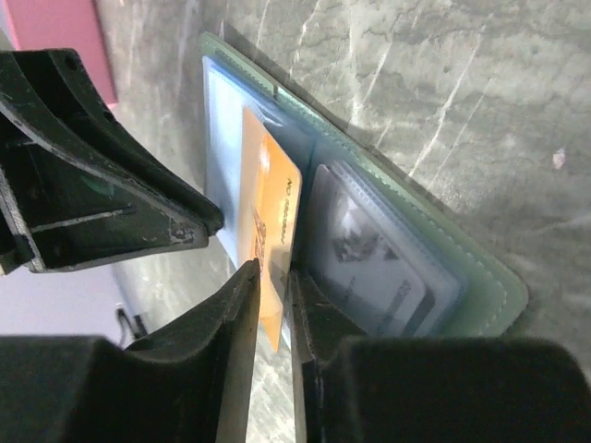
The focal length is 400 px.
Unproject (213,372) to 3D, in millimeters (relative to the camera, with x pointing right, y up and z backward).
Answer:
(-13, -24, -63)

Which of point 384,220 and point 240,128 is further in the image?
point 240,128

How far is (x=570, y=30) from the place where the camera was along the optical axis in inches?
2.71

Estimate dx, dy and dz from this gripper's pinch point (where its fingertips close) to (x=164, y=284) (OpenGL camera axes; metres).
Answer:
(-0.128, -0.048, -0.264)

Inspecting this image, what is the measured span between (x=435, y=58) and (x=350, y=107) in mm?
32

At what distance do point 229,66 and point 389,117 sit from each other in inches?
3.58

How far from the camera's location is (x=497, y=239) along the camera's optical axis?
90 millimetres

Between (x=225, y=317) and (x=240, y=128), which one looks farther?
(x=240, y=128)

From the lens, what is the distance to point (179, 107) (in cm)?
24.5

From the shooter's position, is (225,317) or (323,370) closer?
(323,370)

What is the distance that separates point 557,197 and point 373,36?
0.197ft

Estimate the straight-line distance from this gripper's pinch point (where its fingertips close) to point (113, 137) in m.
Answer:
0.114

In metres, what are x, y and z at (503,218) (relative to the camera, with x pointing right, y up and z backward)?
(0.045, 0.001, -0.087)

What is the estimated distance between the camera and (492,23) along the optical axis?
0.079 m

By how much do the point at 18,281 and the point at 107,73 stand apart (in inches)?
19.73

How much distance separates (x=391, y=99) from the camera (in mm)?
105

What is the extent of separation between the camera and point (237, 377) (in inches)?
3.51

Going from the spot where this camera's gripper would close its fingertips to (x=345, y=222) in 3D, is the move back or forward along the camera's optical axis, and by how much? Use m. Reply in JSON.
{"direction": "back", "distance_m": 0.023}

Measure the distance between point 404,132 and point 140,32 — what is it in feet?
0.800

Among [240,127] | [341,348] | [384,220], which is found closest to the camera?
[341,348]

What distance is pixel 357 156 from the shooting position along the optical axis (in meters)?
0.120

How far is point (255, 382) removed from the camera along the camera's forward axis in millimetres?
248

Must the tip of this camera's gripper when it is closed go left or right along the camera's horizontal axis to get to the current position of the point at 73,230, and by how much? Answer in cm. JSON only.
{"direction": "left", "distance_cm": 10.1}

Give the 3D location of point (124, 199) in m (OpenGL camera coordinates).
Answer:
(-0.080, 0.010, -0.185)

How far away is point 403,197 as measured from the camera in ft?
0.360

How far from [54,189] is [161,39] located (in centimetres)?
11.7

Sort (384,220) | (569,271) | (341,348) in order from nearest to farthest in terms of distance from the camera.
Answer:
(341,348) < (569,271) < (384,220)
